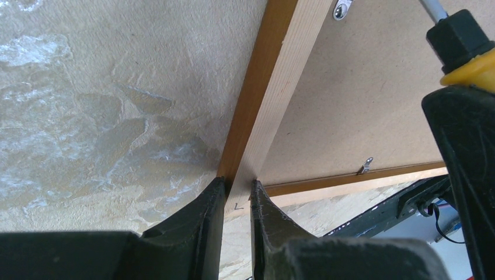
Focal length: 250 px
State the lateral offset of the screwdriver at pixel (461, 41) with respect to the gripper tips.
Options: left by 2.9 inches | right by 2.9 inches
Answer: right by 2.9 inches
